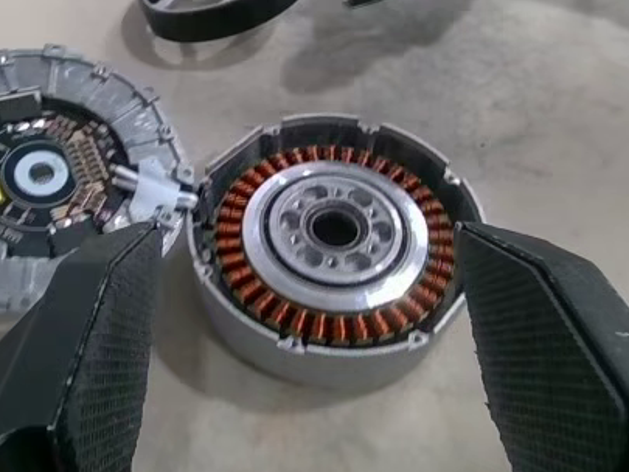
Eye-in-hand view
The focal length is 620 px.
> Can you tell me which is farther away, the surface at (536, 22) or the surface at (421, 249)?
surface at (536, 22)
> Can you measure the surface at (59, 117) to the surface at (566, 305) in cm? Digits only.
14.9
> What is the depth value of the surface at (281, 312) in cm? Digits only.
16.4
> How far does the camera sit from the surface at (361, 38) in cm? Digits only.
27.1
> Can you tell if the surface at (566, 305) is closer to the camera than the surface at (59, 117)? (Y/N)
Y
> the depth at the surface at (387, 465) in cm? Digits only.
16.6
